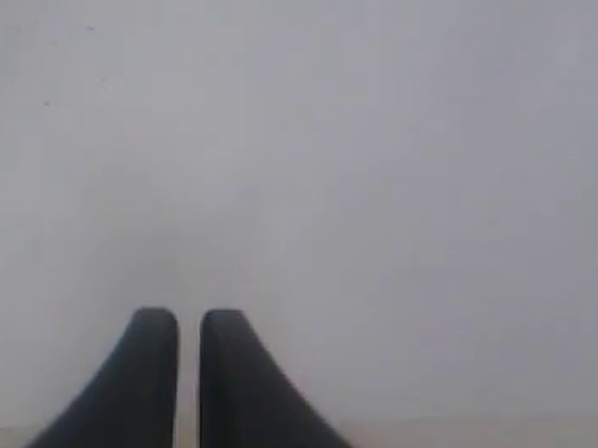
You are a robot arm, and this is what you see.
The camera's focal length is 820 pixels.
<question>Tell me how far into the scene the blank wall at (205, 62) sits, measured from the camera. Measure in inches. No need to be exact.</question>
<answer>27</answer>
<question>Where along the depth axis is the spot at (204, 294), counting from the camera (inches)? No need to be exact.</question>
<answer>29</answer>
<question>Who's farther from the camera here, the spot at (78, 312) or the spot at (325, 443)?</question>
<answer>spot at (78, 312)</answer>
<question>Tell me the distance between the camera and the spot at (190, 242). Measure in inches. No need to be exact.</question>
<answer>28</answer>
